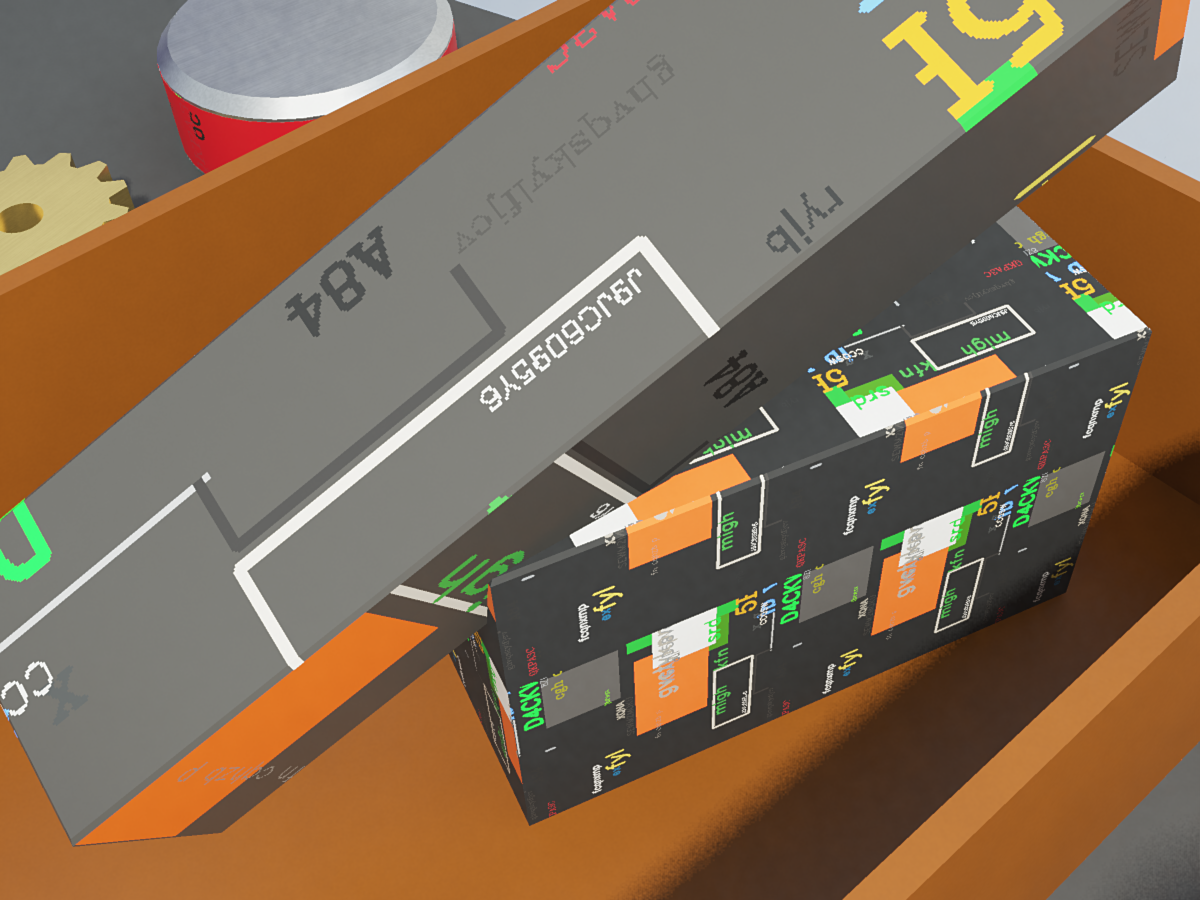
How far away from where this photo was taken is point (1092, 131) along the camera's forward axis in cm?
21.4

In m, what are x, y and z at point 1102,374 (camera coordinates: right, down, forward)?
(0.088, -0.013, 0.250)

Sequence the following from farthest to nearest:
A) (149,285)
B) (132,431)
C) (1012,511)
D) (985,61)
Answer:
(149,285), (1012,511), (132,431), (985,61)

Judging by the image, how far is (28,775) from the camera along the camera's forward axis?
28.5 centimetres

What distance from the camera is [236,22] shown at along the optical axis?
0.411 meters

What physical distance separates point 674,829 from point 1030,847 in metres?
0.072

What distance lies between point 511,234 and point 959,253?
0.326 ft

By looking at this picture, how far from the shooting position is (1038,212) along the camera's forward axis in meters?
0.310

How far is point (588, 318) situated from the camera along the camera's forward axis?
19.5 cm

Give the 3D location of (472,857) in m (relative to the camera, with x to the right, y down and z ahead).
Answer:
(-0.024, 0.076, 0.269)

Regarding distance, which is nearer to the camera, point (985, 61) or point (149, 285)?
point (985, 61)

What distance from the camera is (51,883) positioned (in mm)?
269

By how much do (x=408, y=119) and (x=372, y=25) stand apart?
10.3 cm

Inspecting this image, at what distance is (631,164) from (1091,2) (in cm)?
6.3

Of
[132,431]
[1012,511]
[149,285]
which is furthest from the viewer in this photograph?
[149,285]

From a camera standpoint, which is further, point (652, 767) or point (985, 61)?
point (652, 767)

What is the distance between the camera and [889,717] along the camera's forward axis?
286 millimetres

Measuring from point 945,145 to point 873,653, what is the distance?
128mm

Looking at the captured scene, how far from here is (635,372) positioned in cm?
19.1

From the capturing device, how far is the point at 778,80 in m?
0.193

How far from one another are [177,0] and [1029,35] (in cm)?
37.7

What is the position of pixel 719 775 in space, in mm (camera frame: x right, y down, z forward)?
(23, 63, 279)
